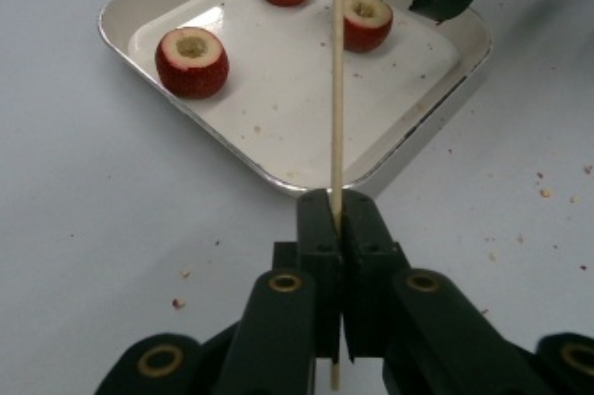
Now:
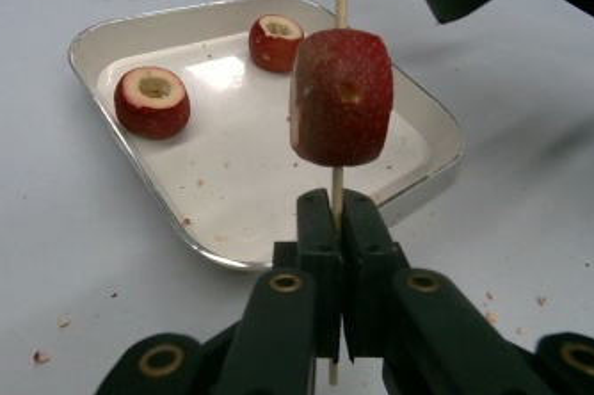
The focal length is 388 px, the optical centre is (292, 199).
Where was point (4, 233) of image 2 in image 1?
[105, 211]
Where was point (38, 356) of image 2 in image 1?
[176, 302]
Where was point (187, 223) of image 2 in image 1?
[258, 167]
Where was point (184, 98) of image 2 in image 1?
[222, 52]
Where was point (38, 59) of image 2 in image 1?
[65, 45]
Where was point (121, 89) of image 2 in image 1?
[164, 56]
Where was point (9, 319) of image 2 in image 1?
[140, 279]
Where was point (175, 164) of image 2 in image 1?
[229, 117]
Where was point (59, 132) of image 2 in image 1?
[114, 110]
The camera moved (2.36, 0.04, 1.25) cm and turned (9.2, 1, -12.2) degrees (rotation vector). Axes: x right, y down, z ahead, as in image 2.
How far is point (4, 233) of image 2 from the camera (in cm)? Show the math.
In image 1: (105, 211)
Lens distortion: small
Corrected for the turn = (105, 211) rotated by (-9.2, -1, 12.2) degrees = (90, 232)
Shift in x = 90 − 4 = 86 px
Pixels from centre = 90 − 292 = -202 px
Depth = (focal length × move right − pixels from centre × move ahead) ÷ shift = (388 × 2.36 − (-202) × 1.25) ÷ 86 = (915.68 − (-252.5)) ÷ 86 = 1168.18 ÷ 86 = 13.6 cm
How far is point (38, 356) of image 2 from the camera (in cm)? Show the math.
In image 1: (176, 302)
Lens distortion: small
Corrected for the turn = (176, 302) rotated by (-9.2, -1, 12.2) degrees = (135, 343)
Shift in x = 135 − 38 = 97 px
Pixels from centre = 135 − 292 = -157 px
Depth = (focal length × move right − pixels from centre × move ahead) ÷ shift = (388 × 2.36 − (-157) × 1.25) ÷ 97 = (915.68 − (-196.25)) ÷ 97 = 1111.93 ÷ 97 = 11.5 cm
